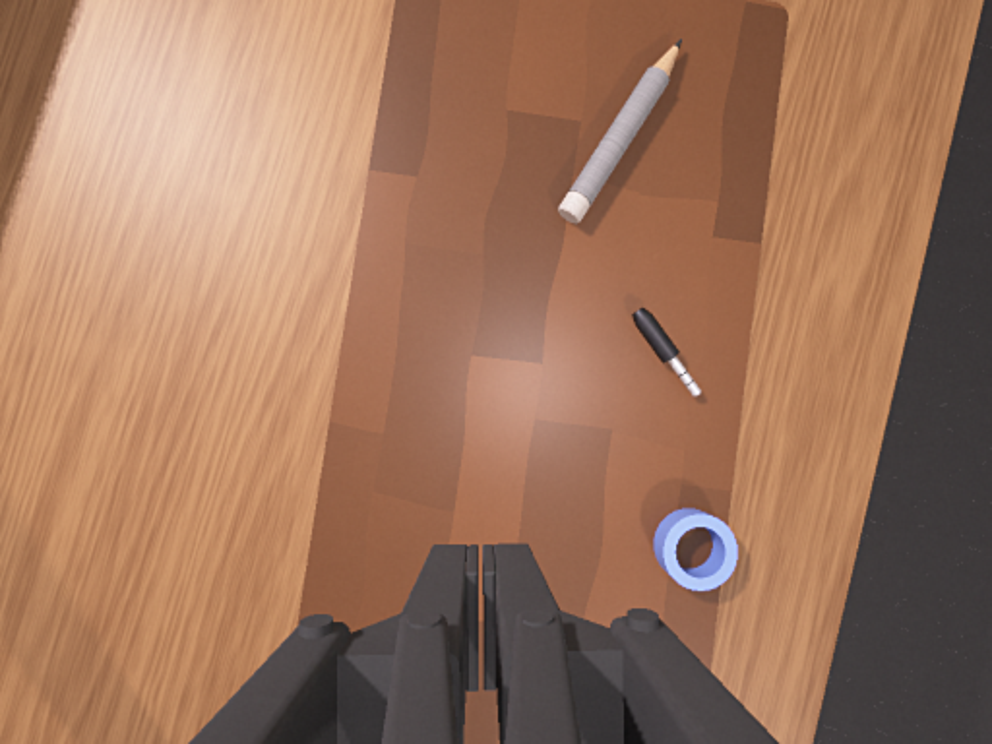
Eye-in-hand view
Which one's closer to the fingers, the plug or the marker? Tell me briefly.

I'd say the plug.

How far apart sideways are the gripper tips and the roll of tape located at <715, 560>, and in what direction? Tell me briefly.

I'd say 15.2 cm right.

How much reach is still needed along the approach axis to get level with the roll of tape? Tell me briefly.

About 23.3 cm along the axis.

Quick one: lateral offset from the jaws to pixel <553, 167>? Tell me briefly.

Should be 4.9 cm right.

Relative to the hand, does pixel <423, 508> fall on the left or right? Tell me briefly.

Pixel <423, 508>? left.

